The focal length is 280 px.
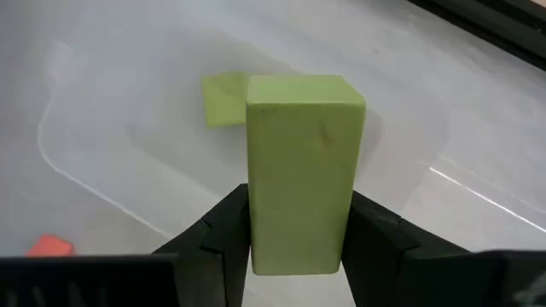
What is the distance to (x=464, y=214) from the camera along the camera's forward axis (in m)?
0.19

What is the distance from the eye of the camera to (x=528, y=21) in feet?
0.54

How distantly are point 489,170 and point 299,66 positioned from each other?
0.14 metres

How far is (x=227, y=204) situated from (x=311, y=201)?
1.02 inches

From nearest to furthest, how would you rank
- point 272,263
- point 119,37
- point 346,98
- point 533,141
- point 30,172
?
point 346,98 → point 272,263 → point 533,141 → point 119,37 → point 30,172

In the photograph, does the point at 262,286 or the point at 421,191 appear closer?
the point at 421,191

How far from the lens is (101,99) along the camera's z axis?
22.0 centimetres

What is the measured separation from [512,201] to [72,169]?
1.084ft

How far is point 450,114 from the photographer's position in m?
0.18

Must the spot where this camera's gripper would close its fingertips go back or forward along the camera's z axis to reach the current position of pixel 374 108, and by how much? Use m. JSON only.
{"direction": "forward", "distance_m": 0.081}

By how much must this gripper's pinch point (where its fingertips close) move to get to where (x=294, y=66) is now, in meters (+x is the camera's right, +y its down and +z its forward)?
(0.006, -0.079, 0.086)

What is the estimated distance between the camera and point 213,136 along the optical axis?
209 millimetres

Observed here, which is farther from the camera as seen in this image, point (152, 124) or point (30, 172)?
point (30, 172)

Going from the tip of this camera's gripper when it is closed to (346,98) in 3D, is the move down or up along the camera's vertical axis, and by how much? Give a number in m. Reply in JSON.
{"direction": "up", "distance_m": 0.033}

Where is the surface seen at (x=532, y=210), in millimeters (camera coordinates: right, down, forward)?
(172, 38, 181)

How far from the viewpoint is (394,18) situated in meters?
0.18

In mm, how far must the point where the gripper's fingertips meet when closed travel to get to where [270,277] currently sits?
131

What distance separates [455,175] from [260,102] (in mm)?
174

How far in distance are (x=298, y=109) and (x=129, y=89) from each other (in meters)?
0.19

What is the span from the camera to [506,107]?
0.582 ft

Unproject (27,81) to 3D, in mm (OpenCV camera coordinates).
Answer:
(-202, -59, 228)

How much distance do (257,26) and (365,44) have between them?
76mm

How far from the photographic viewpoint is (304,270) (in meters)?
0.09

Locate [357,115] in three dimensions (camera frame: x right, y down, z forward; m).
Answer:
(0.022, -0.010, 0.071)

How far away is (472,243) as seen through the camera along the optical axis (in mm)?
189

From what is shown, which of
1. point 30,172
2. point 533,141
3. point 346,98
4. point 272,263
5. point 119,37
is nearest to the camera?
point 346,98

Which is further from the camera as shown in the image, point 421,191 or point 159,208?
point 159,208
